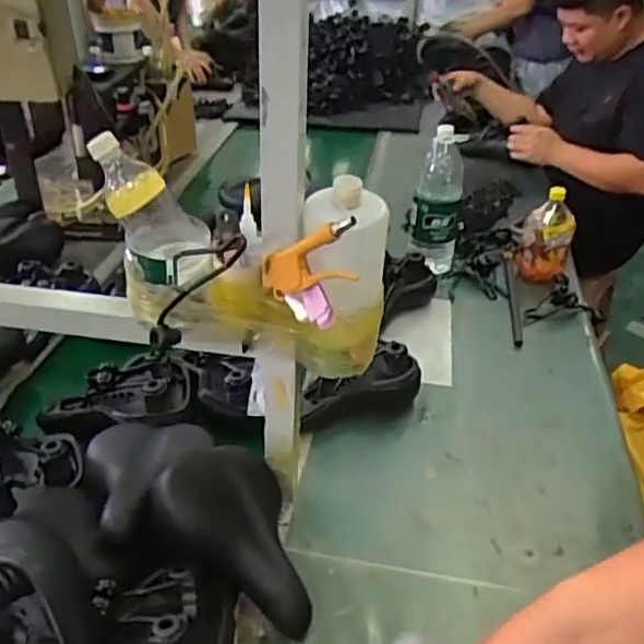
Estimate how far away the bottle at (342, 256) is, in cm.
78.2
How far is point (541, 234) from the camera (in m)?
1.432
